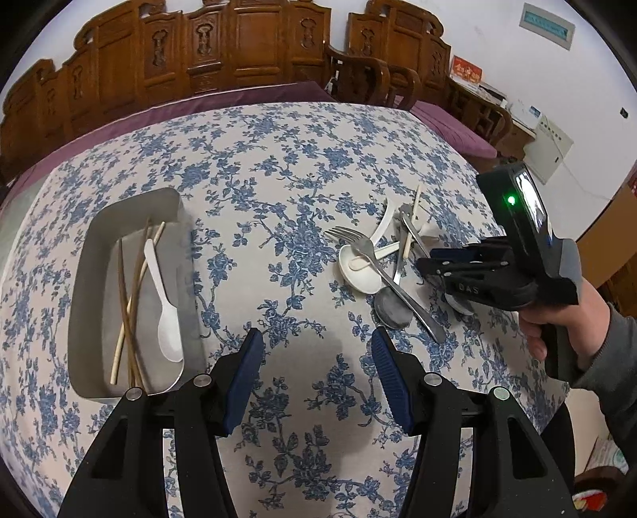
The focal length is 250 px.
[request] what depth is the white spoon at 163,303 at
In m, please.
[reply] Close to 0.202 meters.
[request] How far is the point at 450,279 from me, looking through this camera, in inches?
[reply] About 7.5 inches from the camera.
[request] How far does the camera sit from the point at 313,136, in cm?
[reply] It's 41.1 centimeters away.
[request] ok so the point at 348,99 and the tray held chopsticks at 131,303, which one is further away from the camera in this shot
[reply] My answer is the point at 348,99.
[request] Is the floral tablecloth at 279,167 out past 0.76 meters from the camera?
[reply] No.
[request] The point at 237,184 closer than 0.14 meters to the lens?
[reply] No.
